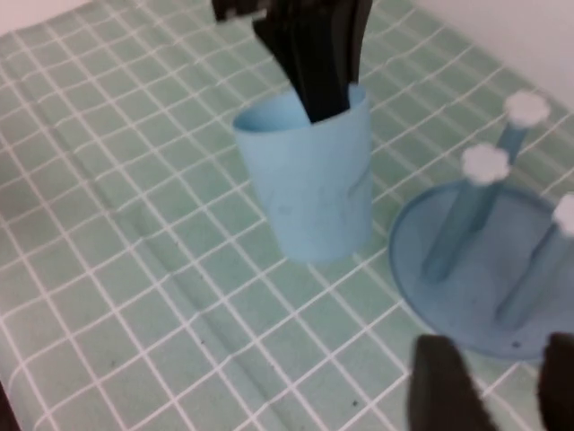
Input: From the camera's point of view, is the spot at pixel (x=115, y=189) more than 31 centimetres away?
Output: yes
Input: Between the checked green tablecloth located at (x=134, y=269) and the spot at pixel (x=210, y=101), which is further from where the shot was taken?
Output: spot at pixel (x=210, y=101)
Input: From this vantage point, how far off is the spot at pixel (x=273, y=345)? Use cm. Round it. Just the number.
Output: 45
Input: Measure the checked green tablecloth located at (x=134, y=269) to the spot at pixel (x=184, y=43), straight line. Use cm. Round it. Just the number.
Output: 34
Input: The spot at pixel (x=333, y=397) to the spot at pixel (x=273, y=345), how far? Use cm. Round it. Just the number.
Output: 6
